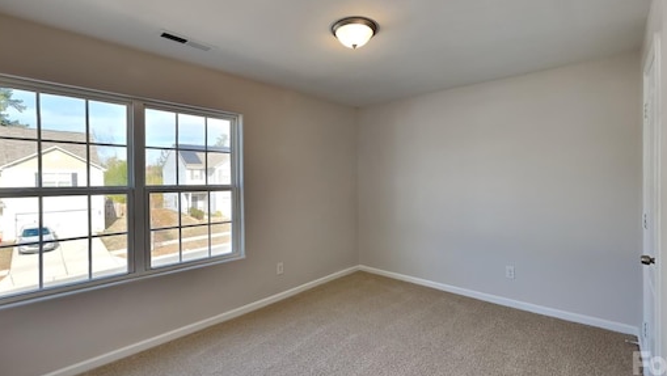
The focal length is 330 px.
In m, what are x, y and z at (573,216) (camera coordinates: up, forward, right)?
(-0.27, 2.98, 2.28)

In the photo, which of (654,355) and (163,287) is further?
(163,287)

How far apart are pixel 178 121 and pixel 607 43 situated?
3662 mm

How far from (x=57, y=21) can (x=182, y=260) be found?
1.99 meters

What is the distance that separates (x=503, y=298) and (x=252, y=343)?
2608mm

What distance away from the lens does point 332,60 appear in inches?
116

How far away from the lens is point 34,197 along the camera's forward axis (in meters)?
2.32

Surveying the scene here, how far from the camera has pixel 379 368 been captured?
7.69 ft

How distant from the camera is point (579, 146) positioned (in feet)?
9.61

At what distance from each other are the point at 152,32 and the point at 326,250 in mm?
3026

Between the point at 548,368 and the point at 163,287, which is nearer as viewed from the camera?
the point at 548,368

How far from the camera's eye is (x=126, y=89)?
267 cm

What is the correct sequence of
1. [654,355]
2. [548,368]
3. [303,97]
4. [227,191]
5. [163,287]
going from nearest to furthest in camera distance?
[654,355] < [548,368] < [163,287] < [227,191] < [303,97]

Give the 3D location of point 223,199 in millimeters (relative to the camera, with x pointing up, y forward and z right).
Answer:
(-122, 3385, -1117)

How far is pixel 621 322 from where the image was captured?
272 centimetres

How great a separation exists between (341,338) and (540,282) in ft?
6.85

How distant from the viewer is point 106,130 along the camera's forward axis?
2.64m

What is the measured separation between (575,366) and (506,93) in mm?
2529

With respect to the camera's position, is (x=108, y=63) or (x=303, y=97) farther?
(x=303, y=97)

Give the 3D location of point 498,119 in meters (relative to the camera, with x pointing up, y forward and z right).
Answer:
(0.73, 3.41, 1.77)

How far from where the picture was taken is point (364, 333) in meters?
2.88

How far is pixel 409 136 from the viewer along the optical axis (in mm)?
4193

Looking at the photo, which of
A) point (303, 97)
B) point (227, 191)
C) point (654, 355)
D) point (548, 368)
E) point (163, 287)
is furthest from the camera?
point (303, 97)
